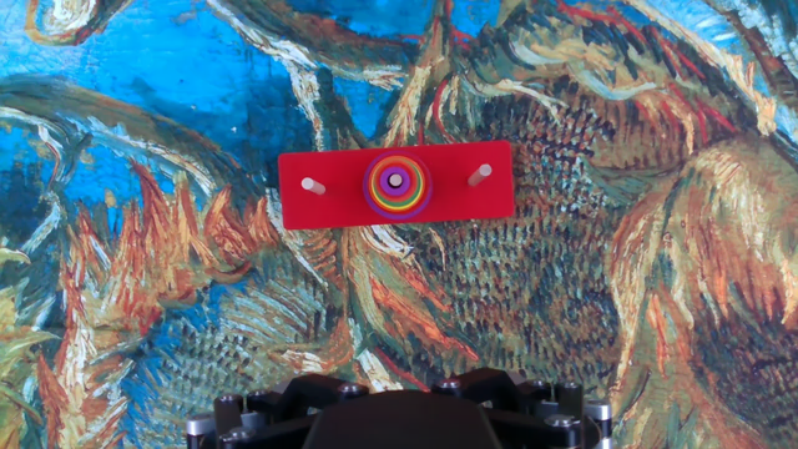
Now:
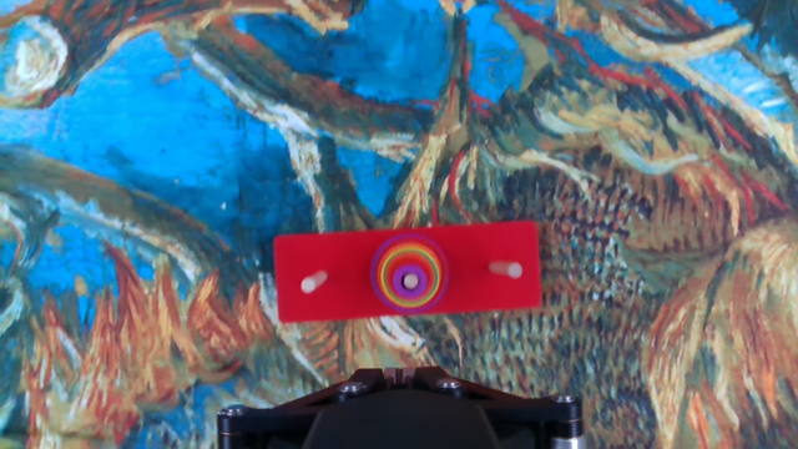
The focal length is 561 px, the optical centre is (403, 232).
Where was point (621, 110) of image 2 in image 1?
[587, 43]
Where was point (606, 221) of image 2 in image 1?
[573, 142]
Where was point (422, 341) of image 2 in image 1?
[409, 248]
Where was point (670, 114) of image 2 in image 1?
[630, 46]
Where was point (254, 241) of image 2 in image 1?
[261, 160]
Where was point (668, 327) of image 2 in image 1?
[629, 236]
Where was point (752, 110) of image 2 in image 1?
[705, 43]
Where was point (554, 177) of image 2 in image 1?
[527, 104]
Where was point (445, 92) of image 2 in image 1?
[430, 28]
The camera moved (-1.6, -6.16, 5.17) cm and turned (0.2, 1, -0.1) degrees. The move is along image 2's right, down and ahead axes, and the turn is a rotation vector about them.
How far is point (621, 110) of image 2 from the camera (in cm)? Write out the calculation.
Match in image 1: (587, 43)
Lens distortion: small
Corrected for the turn = (587, 43) rotated by (-0.2, -1, 0.1) degrees = (576, 47)
Shift in y = 47 - 110 = -63 px
Pixels from centre = 47 - 232 = -185 px
Depth = (focal length · move down - pixels from centre · move ahead) / shift = (561 · (-6.16) - (-185) · 5.17) / (-63) = (-3455.76 - (-956.45)) / (-63) = -2499.31 / (-63) = 39.7 cm
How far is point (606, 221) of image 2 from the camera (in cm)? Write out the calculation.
Match in image 1: (573, 142)
Lens distortion: small
Corrected for the turn = (573, 142) rotated by (-0.2, -1, 0.1) degrees = (562, 145)
Shift in y = 145 - 221 = -76 px
Pixels from centre = 145 - 232 = -87 px
Depth = (focal length · move down - pixels from centre · move ahead) / shift = (561 · (-6.16) - (-87) · 5.17) / (-76) = (-3455.76 - (-449.79)) / (-76) = -3005.97 / (-76) = 39.6 cm
